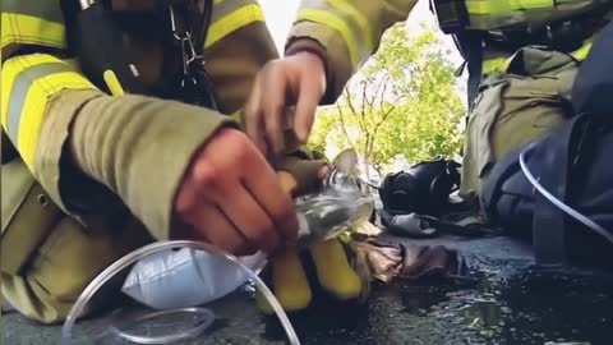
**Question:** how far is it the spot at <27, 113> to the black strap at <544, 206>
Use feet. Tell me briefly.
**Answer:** Somewhere around 3.1 feet.

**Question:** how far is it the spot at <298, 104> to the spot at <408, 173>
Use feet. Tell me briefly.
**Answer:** Somewhere around 3.2 feet.

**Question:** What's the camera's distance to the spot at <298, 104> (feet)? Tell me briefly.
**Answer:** About 6.0 feet from the camera.

